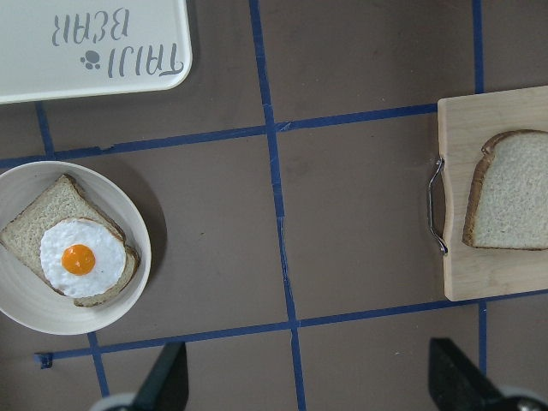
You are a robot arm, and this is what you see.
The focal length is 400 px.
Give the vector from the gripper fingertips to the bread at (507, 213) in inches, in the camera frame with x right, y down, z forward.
[9.8, -1.9, 11.3]

